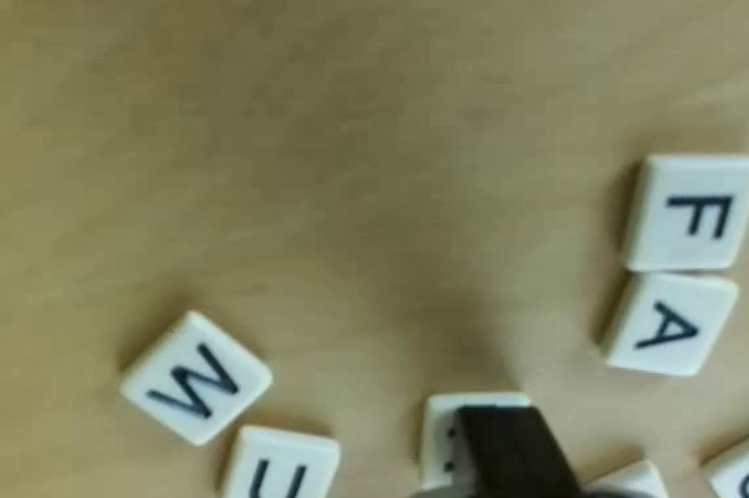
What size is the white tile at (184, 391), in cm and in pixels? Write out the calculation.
Physical span ≈ 1.9 cm
Edges: (156, 420), (235, 341)
Span in the image = √((235 − 156)² + (420 − 341)²) = 112 px
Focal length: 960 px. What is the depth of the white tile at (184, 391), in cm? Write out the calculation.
Distance from the camera = focal length × physical span ÷ span in the image = 960 × 1.9 ÷ 112 = 16.3 cm
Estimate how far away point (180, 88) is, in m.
0.13
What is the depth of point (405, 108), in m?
0.14
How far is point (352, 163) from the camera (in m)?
0.14
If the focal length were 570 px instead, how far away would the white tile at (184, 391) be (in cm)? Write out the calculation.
Distance from the camera = focal length × physical span ÷ span in the image = 570 × 1.9 ÷ 112 = 9.7 cm
